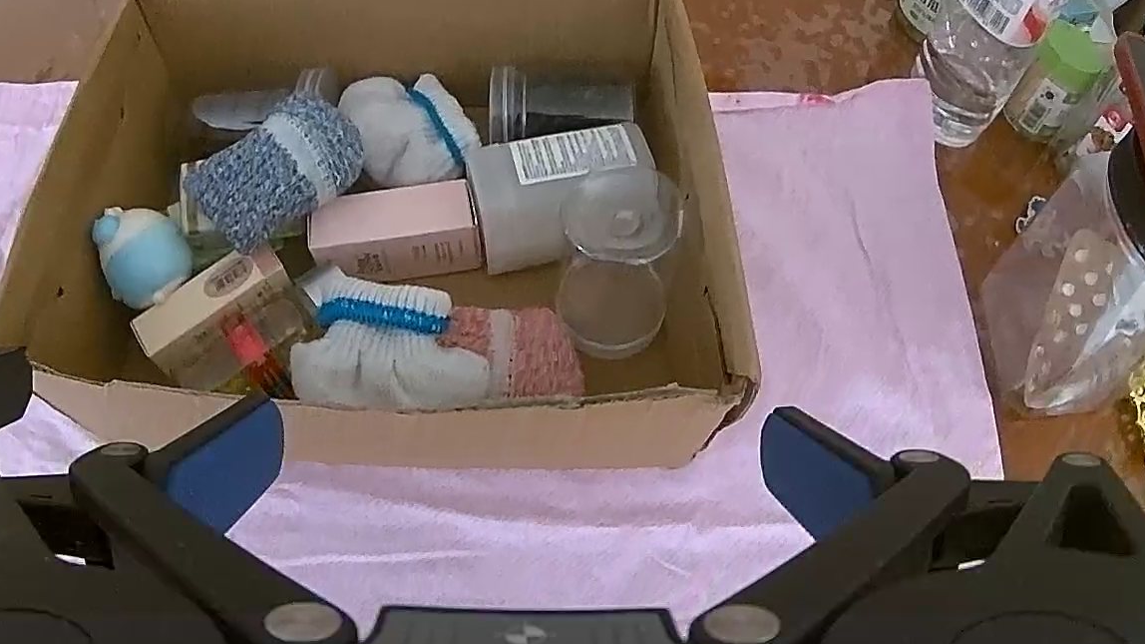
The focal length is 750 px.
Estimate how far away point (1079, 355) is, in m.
0.300
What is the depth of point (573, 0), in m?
0.363
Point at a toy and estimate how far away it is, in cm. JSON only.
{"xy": [148, 260], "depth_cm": 31.4}
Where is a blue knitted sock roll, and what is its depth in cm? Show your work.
Pixel: (297, 161)
Endpoints: (210, 220), (349, 121)
Span in the image = √((349 - 210)² + (220 - 121)²) = 171 px
Real span ≈ 7.9 cm
Depth = focal length × real span / span in the image = 750 × 7.9 / 171 = 34.6 cm
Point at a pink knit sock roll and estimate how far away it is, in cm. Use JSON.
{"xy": [541, 363], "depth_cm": 31.5}
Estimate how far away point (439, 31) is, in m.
0.379
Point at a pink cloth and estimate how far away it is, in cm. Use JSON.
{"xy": [862, 315], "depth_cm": 35.9}
